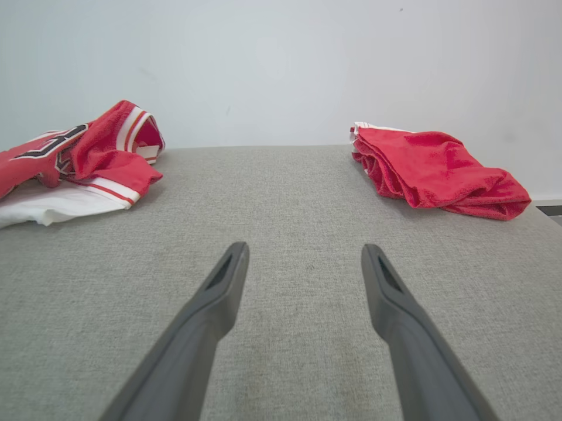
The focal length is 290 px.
the jersey at (52, 169) distance to camera:
27.5cm
nearer the camera, pixel (381, 323) or pixel (94, 161):
Pixel (381, 323)
less depth (pixel (174, 396) vs pixel (381, 105)):
Pixel (174, 396)
deeper of pixel (169, 265) and pixel (144, 140):
Pixel (144, 140)
pixel (381, 105) to pixel (381, 323) straight line:
68.8cm
estimated depth of pixel (371, 141):
30.6cm
